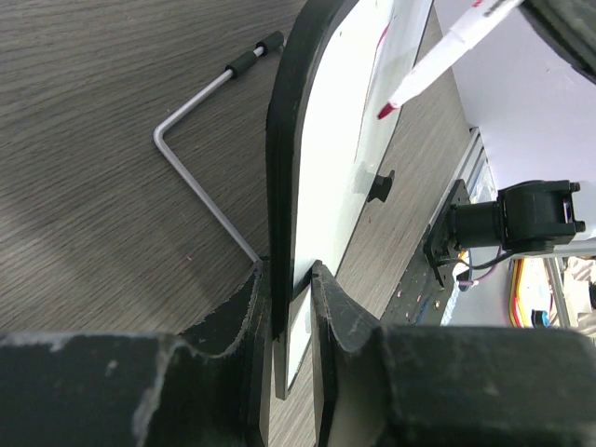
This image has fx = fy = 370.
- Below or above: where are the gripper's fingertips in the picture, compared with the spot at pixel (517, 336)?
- above
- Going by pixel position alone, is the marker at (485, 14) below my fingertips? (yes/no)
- no
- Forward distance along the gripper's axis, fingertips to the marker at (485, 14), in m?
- about 0.042 m
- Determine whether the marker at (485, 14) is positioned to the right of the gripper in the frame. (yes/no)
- yes
